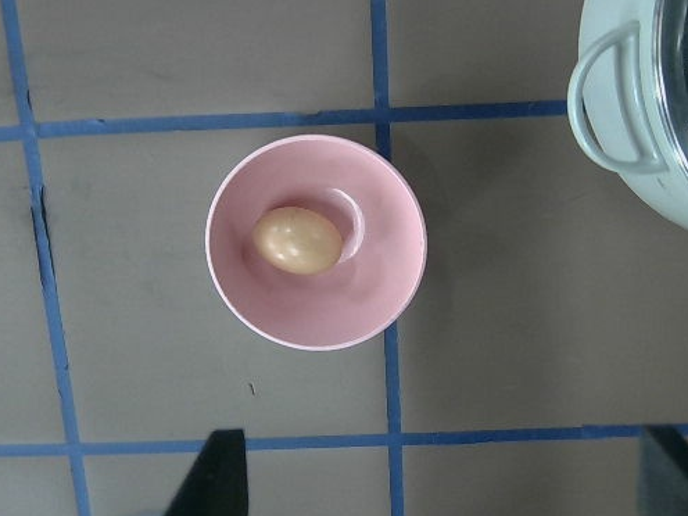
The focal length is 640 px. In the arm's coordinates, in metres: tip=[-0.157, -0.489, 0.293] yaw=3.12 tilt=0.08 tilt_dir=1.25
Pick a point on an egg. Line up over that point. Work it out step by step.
Egg: pixel (296, 237)
Spot straight below the gripper: (417, 238)
Offset right in the picture ≈ -0.076 m
Offset up in the picture ≈ -0.003 m
Picture right, in the arm's axes = (cos(yaw), sin(yaw)) = (cos(3.12), sin(3.12)) = (-1.000, 0.022)
Picture up, in the arm's axes = (-sin(yaw), cos(yaw)) = (-0.022, -1.000)
Move = offset right * picture right + offset up * picture up = -0.076 * (-1.000, 0.022) + (-0.003) * (-0.022, -1.000) = (0.076, 0.001) m
Target = tip + move = (-0.157, -0.489) + (0.076, 0.001) = (-0.081, -0.488) m
Distance to move = sqrt(0.076^2 + 0.001^2) = 0.076 m
Lined up already (within 0.02 m)? 0.076 >= 0.02, so no
